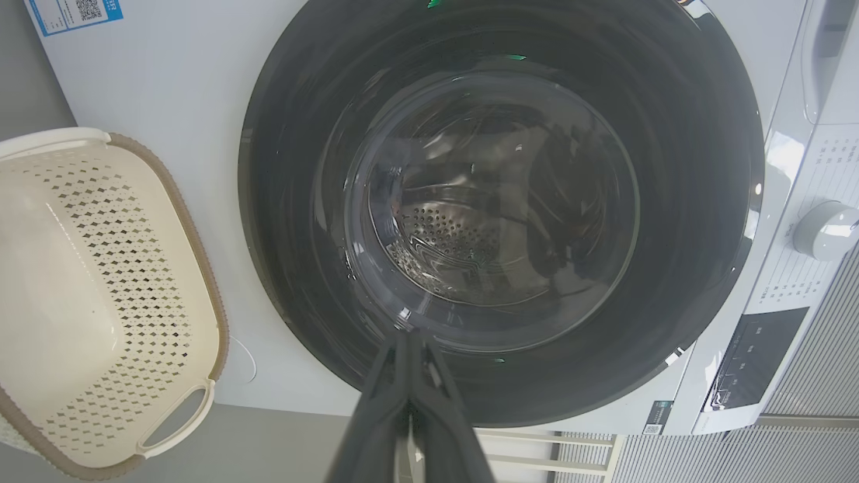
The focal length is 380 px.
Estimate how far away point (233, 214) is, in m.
0.404
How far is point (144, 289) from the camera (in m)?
0.429
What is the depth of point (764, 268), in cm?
34.7
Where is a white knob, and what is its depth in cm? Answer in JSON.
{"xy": [828, 230], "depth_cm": 31.0}
